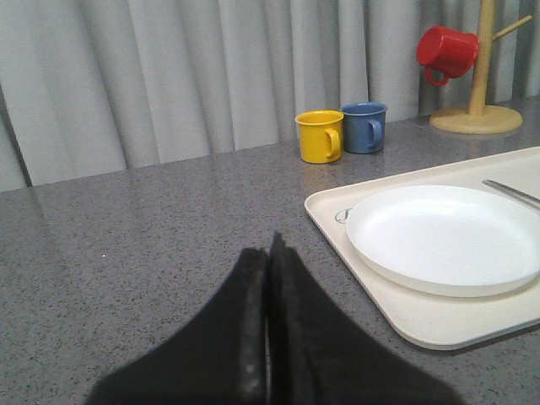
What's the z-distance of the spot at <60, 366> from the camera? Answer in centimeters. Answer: 32.7 cm
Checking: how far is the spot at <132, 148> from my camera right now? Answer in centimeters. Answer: 72.6 cm
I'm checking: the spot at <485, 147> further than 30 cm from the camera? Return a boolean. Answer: True
